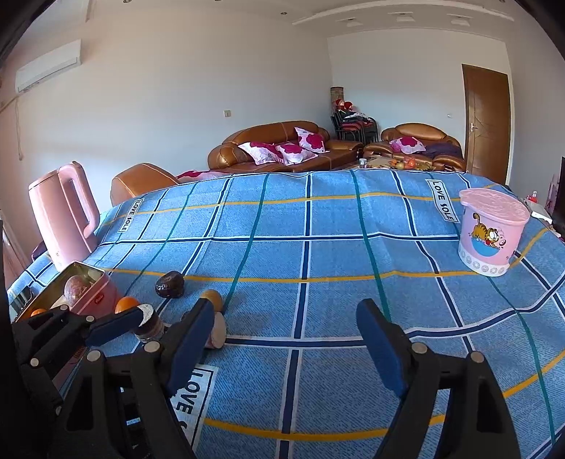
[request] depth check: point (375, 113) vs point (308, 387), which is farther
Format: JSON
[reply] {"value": "point (375, 113)"}
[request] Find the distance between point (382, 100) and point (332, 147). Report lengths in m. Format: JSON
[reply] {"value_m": 1.56}
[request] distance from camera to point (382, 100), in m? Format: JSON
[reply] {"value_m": 3.27}
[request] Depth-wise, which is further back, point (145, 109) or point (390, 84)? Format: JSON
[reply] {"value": "point (390, 84)"}
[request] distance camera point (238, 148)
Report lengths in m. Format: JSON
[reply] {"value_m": 2.36}
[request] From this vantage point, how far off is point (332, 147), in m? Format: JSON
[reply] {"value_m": 3.13}
